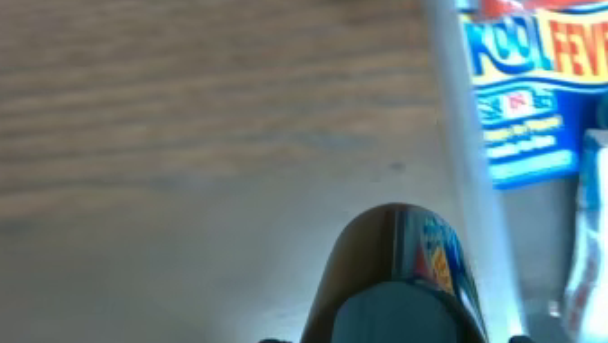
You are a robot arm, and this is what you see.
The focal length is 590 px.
z offset the spot at pixel x=92, y=208 from the spot at pixel x=477, y=78 (cm) = 5.2
line length the spot at pixel x=18, y=307 to the spot at pixel x=85, y=42 (cm) = 14.6
the spot at pixel x=370, y=26 to the spot at pixel x=92, y=208 dist (cm) = 17.6
